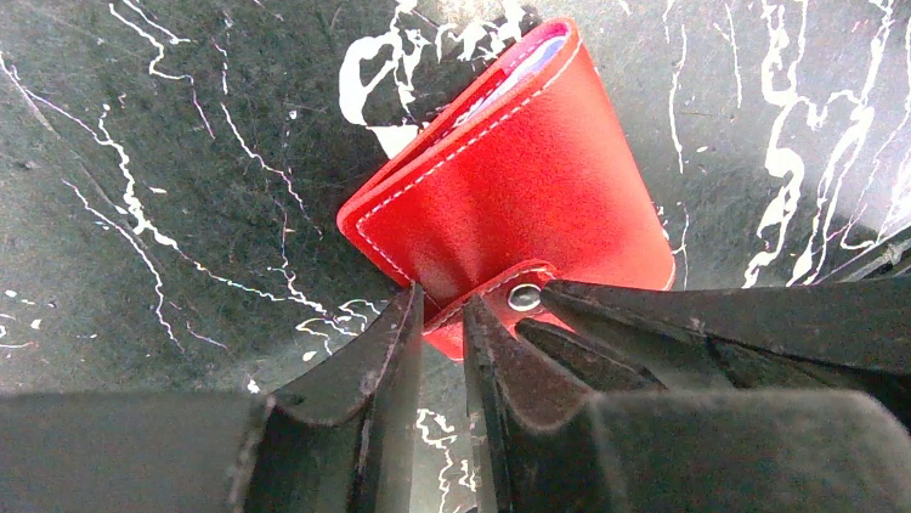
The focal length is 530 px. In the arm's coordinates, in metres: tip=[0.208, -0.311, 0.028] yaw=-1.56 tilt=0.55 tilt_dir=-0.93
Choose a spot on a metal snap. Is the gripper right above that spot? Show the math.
Metal snap: pixel (522, 299)
Going straight down, the gripper lands at: (438, 297)
Error right in the image ≈ 0.021 m
Error up in the image ≈ 0.000 m
Image right, in the arm's axes = (cos(yaw), sin(yaw)) = (cos(-1.56), sin(-1.56)) = (0.011, -1.000)
Image up, in the arm's axes = (-sin(yaw), cos(yaw)) = (1.000, 0.011)
Move = error right · image right + error up · image up = 0.021 · (0.011, -1.000) + 0.000 · (1.000, 0.011) = (0.000, -0.021) m
Goal = tip + move = (0.208, -0.311) + (0.000, -0.021) = (0.208, -0.332) m
Length of the move = √(0.000² + (-0.021)²) = 0.021 m
Lined up (within 0.02 m)? 0.021 ≥ 0.02, so no
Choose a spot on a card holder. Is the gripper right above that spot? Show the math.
Card holder: pixel (508, 196)
Going straight down, the gripper lands at: (438, 297)
Error right in the image ≈ 0.016 m
Error up in the image ≈ 0.032 m
Image right, in the arm's axes = (cos(yaw), sin(yaw)) = (cos(-1.56), sin(-1.56)) = (0.011, -1.000)
Image up, in the arm's axes = (-sin(yaw), cos(yaw)) = (1.000, 0.011)
Move = error right · image right + error up · image up = 0.016 · (0.011, -1.000) + 0.032 · (1.000, 0.011) = (0.032, -0.016) m
Goal = tip + move = (0.208, -0.311) + (0.032, -0.016) = (0.240, -0.327) m
Length of the move = √(0.032² + (-0.016)²) = 0.036 m
Lined up (within 0.02 m)? 0.036 ≥ 0.02, so no
